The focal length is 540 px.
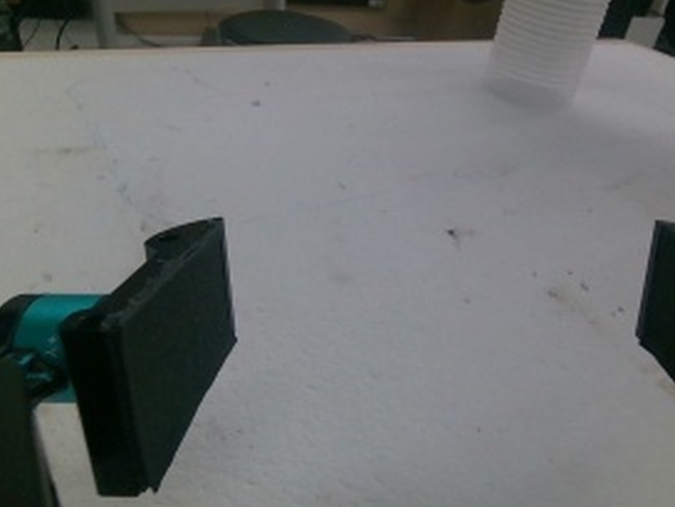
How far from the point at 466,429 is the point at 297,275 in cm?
8.1

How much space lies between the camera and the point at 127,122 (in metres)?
0.283

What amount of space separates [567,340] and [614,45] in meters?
0.541

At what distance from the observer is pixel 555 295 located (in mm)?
204

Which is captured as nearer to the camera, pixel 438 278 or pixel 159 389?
pixel 159 389

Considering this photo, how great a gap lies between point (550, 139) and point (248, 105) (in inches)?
7.43

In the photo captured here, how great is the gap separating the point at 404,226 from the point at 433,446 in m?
0.108

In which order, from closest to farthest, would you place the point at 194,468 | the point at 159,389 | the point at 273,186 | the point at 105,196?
the point at 159,389 → the point at 194,468 → the point at 105,196 → the point at 273,186

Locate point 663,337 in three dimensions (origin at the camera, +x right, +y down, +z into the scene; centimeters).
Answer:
(5.9, 1.5, 9.2)

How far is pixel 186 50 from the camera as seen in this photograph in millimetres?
381

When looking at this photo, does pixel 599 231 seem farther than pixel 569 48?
No

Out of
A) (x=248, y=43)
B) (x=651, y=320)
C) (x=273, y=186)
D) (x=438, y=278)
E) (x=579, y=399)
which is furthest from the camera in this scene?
(x=248, y=43)

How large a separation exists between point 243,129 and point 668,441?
238 mm

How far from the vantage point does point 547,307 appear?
0.197 meters

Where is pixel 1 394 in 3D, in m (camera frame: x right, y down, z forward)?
(-0.036, 0.015, 0.061)

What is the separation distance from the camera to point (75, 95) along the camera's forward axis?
303 millimetres

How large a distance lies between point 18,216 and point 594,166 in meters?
0.290

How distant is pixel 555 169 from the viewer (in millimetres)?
297

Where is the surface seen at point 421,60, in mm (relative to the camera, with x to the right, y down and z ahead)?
(70, -159, 434)

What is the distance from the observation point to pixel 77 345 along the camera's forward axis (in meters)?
0.067

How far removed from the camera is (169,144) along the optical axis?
26.9cm

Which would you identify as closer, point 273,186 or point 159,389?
point 159,389

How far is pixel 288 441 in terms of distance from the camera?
144 millimetres
